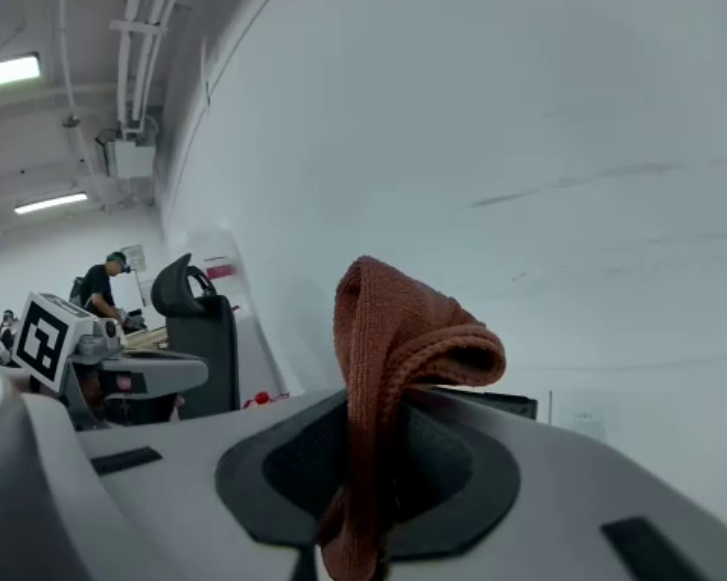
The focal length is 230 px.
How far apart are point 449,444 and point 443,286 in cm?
39.8

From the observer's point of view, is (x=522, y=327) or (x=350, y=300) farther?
(x=522, y=327)

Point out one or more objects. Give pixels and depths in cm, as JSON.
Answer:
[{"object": "cloth", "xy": [393, 344], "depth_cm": 9.5}]

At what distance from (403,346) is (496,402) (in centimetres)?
21.5

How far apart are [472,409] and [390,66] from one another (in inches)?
22.89

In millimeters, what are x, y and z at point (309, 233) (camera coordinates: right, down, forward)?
(-162, -169, 664)

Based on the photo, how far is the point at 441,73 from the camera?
0.302 metres

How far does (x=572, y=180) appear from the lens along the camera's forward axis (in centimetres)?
24.0

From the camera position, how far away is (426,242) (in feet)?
1.418

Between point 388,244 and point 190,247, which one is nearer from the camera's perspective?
point 388,244

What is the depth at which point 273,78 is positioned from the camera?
0.594 metres

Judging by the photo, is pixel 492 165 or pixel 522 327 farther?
pixel 522 327

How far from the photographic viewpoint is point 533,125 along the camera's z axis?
249 millimetres

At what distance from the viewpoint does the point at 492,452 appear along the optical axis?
51 mm

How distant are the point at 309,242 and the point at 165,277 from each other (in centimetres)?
46.4

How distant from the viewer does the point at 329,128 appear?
19.85 inches

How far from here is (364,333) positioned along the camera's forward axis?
0.092 metres

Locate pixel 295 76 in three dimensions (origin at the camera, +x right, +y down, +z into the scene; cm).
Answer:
(-21.5, -64.5, 52.5)
